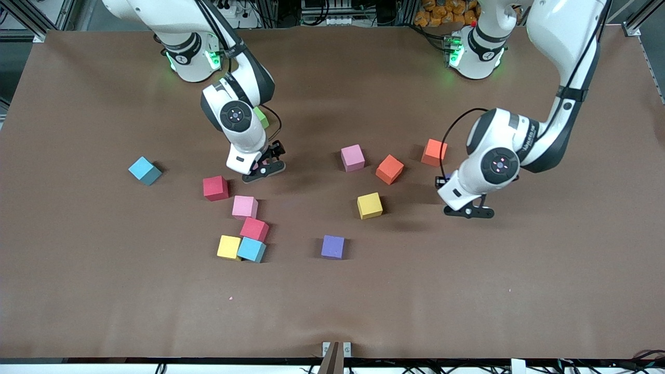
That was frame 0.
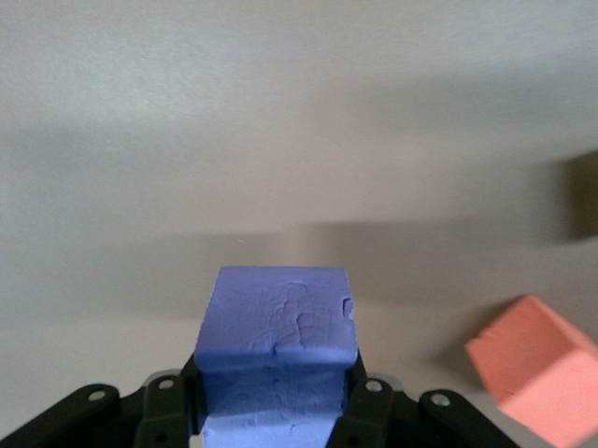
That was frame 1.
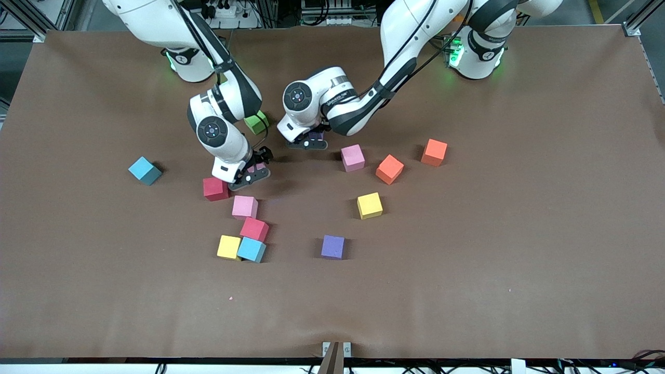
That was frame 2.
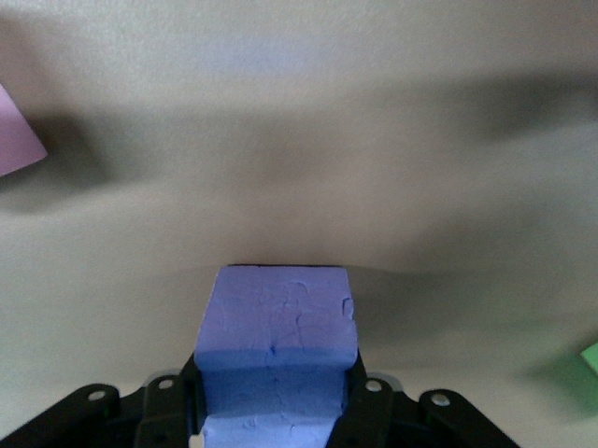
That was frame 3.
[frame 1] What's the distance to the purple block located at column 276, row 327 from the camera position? 137 mm or so.
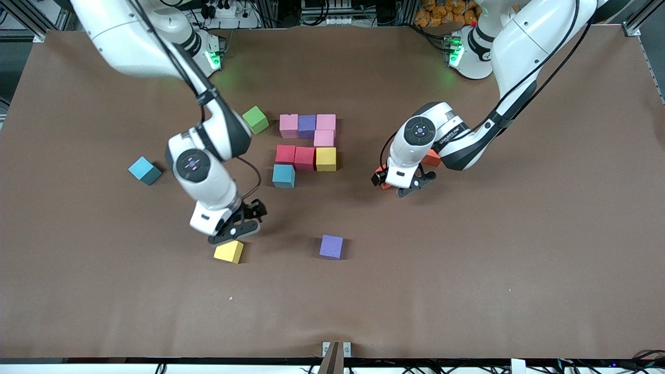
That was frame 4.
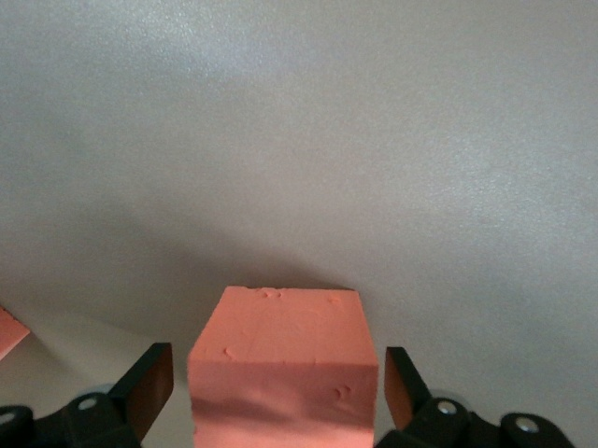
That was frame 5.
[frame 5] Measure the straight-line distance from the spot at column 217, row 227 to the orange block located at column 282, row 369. Roughly 75 mm.
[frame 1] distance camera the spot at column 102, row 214 The camera is 261 mm from the spot at column 102, row 214.
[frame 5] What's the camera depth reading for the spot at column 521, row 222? That's 163 mm.
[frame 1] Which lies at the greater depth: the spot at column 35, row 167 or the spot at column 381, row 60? It's the spot at column 35, row 167.
